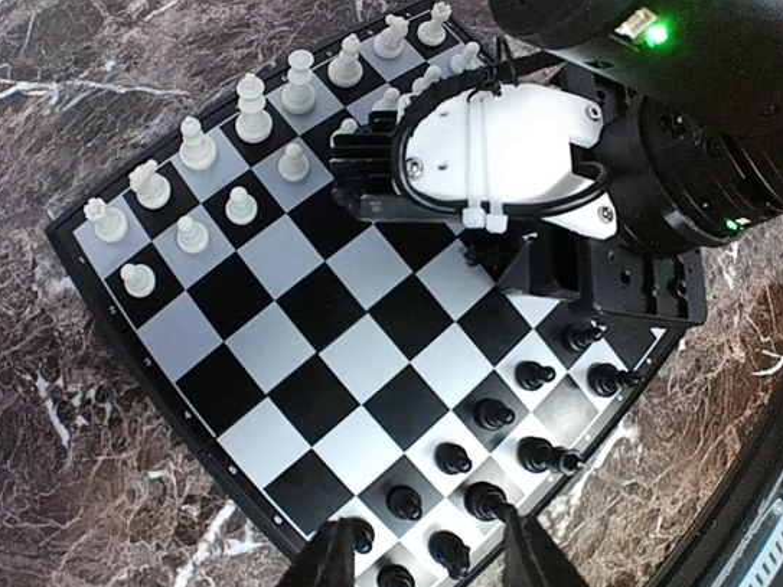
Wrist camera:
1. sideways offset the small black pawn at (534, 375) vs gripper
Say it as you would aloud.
fifty-seven millimetres right
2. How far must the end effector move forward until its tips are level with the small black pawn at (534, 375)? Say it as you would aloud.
one hundred forty-four millimetres
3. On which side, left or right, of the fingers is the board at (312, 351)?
left
